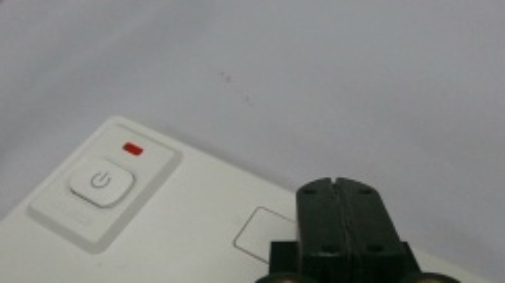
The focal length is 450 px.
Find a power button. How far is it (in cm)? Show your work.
Pixel: (102, 182)
Edges: (91, 201), (111, 162)
Apparent size = sqrt((111 - 91)**2 + (201 - 162)**2) = 44 px
True size ~ 1.3 cm
Depth = focal length * true size / apparent size = 450 * 1.3 / 44 = 13.3 cm
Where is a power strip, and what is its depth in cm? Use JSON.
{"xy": [114, 269], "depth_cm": 11.5}
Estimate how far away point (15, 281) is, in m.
0.11
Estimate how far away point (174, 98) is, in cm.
18.5
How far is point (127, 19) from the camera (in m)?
0.22
